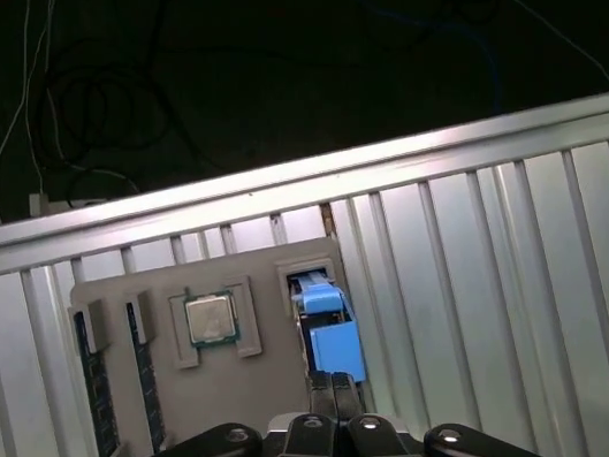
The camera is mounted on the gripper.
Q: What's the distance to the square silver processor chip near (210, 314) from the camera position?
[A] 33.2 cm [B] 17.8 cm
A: A
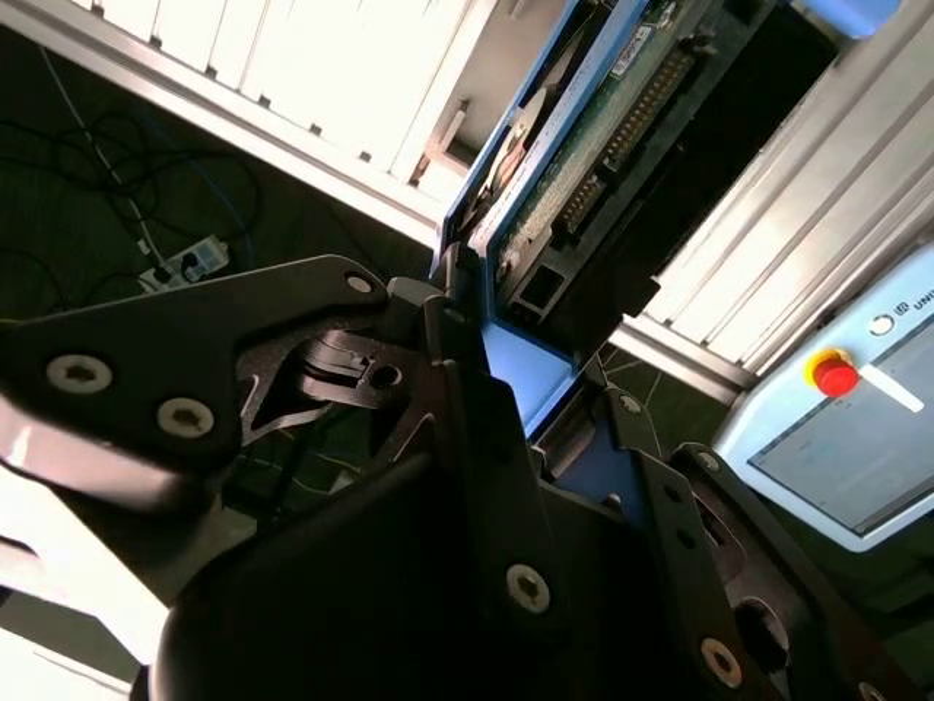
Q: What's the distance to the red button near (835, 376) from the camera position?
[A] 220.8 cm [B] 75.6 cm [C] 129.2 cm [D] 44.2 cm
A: D
